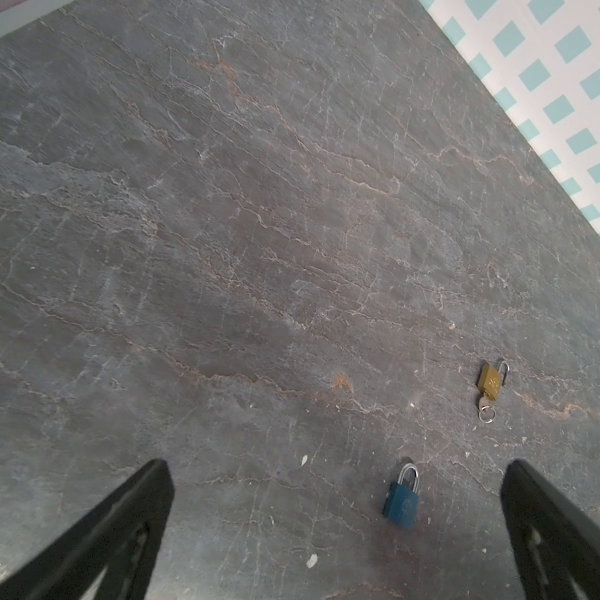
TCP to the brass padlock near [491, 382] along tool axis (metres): 0.198
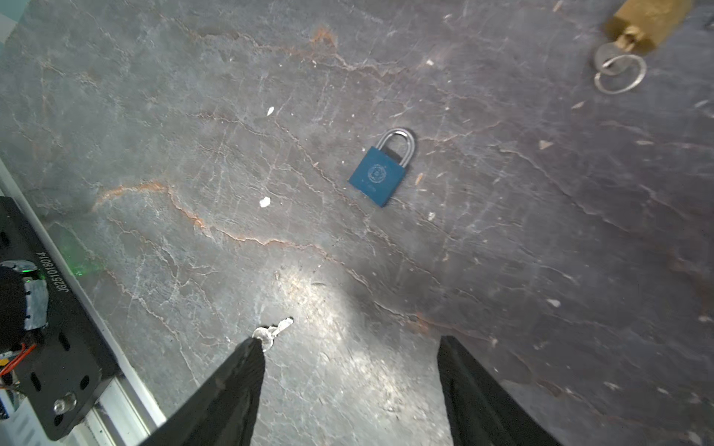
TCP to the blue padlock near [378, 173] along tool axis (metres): 0.074
